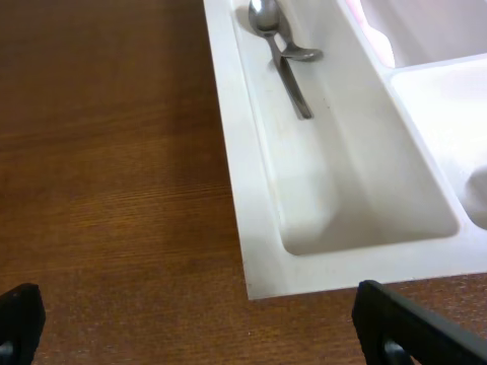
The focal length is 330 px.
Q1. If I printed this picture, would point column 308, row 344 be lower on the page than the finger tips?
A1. Yes.

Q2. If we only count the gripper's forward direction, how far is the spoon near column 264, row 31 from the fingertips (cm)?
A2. Close to 24.4 cm.

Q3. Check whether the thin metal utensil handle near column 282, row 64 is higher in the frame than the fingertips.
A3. Yes.

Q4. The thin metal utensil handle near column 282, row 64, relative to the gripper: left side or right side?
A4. Easy: right.

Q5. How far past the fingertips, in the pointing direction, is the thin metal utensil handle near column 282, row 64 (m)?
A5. Estimated 0.209 m.

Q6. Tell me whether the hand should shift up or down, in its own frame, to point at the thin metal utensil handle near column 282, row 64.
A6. Go up.

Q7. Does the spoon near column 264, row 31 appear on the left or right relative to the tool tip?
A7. The answer is right.

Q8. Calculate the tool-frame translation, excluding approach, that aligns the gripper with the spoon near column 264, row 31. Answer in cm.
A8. Go 5.5 cm right and 6.5 cm up.

